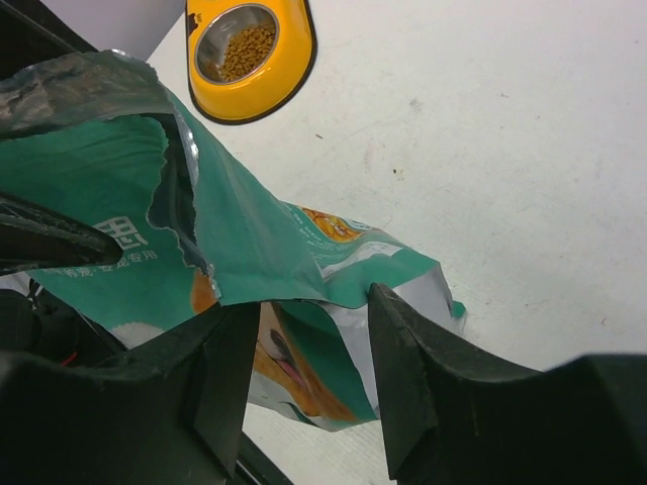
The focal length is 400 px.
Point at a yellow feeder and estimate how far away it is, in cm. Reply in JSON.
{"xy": [244, 100], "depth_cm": 56.2}
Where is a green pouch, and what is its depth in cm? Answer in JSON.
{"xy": [119, 172], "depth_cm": 16.8}
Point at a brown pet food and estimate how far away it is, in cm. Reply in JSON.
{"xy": [250, 45], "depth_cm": 59.6}
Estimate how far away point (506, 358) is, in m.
0.385
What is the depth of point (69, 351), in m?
0.541
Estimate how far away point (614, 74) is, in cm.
43.1
